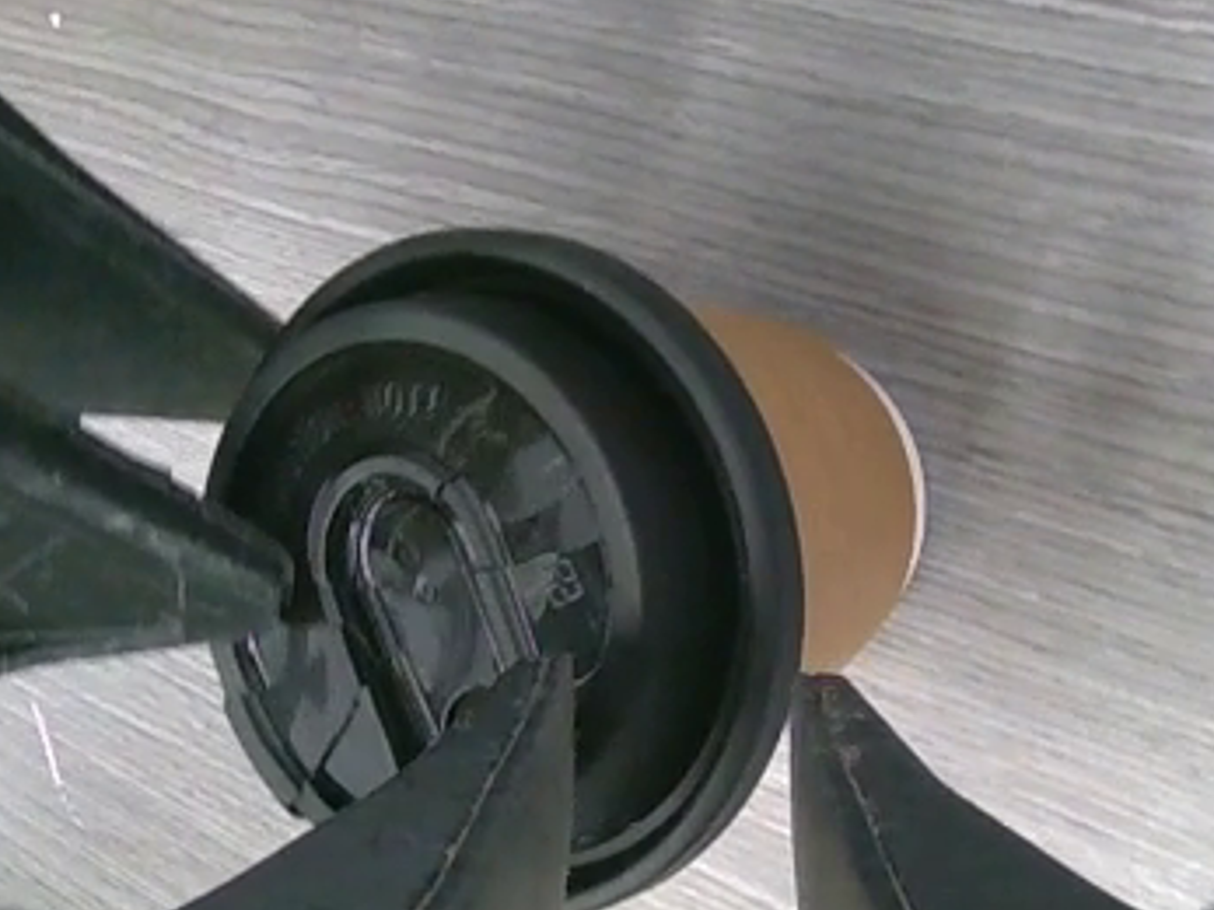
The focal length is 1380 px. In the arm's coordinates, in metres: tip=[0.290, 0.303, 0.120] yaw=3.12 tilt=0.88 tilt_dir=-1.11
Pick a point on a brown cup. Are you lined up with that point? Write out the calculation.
Brown cup: pixel (848, 456)
Going straight down, the gripper lands at: (702, 699)
Error right in the picture ≈ -0.008 m, ignoring height (the point only appears right of the landing spot because of the viewpoint)
Error up in the picture ≈ 0.025 m
Picture right, in the arm's axes = (cos(yaw), sin(yaw)) = (cos(3.12), sin(3.12)) = (-1.000, 0.022)
Picture up, in the arm's axes = (-sin(yaw), cos(yaw)) = (-0.022, -1.000)
Move = error right · picture right + error up · picture up = -0.008 · (-1.000, 0.022) + 0.025 · (-0.022, -1.000) = (0.007, -0.025) m
Goal = tip + move = (0.290, 0.303) + (0.007, -0.025) = (0.297, 0.278) m
Length of the move = √(0.007² + (-0.025)²) = 0.026 m
Lined up (within 0.02 m)? 0.026 ≥ 0.02, so no
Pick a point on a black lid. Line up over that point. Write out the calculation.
Black lid: pixel (498, 442)
Going straight down, the gripper lands at: (702, 699)
Error right in the picture ≈ -0.024 m
Error up in the picture ≈ 0.028 m
Picture right, in the arm's axes = (cos(yaw), sin(yaw)) = (cos(3.12), sin(3.12)) = (-1.000, 0.022)
Picture up, in the arm's axes = (-sin(yaw), cos(yaw)) = (-0.022, -1.000)
Move = error right · picture right + error up · picture up = -0.024 · (-1.000, 0.022) + 0.028 · (-0.022, -1.000) = (0.023, -0.029) m
Goal = tip + move = (0.290, 0.303) + (0.023, -0.029) = (0.313, 0.274) m
Length of the move = √(0.023² + (-0.029)²) = 0.037 m
Lined up before moving (within 0.02 m)? 0.037 ≥ 0.02, so no
